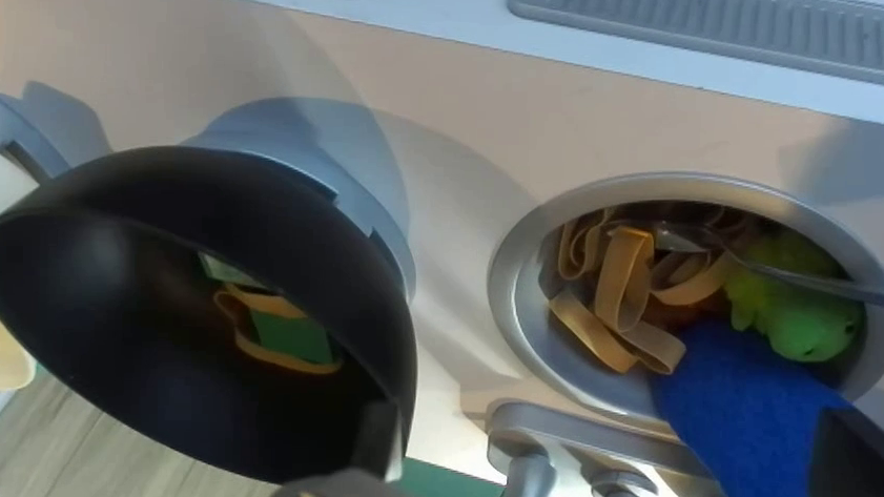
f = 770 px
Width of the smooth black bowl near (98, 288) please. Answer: Approximately 142mm
